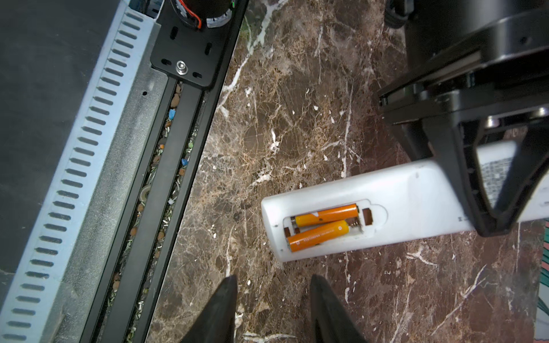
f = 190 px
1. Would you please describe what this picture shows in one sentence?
A black robotic gripper holds a white remote-like device with its battery compartment open over a brown marbled surface, with a slotted metal strip and a dark rail on the left.
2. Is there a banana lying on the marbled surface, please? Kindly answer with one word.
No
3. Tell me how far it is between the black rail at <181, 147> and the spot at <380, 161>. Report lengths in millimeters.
294
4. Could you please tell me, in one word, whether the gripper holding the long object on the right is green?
Black
